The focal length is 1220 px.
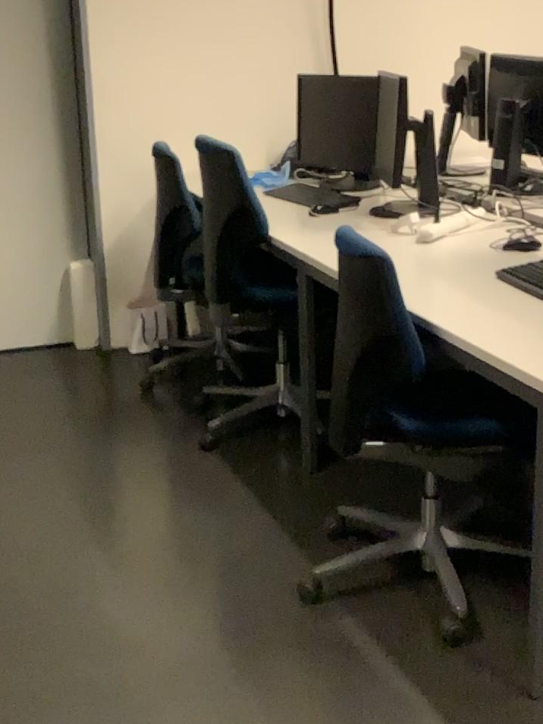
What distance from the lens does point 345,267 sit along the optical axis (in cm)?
288

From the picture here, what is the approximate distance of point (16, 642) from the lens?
2930 millimetres

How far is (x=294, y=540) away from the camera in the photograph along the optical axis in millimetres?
3476

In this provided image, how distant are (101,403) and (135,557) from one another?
132cm

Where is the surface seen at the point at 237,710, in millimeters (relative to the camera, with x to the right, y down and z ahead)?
(-74, 758, 2651)

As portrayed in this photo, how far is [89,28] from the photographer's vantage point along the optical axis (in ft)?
15.9

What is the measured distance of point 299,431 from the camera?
13.5 ft

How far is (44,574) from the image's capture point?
3.27 m

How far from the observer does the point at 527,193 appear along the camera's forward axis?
4361 mm

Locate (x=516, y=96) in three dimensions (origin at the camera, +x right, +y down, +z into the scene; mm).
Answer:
(908, -985, 4524)

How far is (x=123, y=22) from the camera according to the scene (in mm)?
4906

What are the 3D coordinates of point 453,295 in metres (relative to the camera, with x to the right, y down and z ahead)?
(0.46, -0.17, 3.09)

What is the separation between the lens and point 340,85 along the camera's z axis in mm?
4617
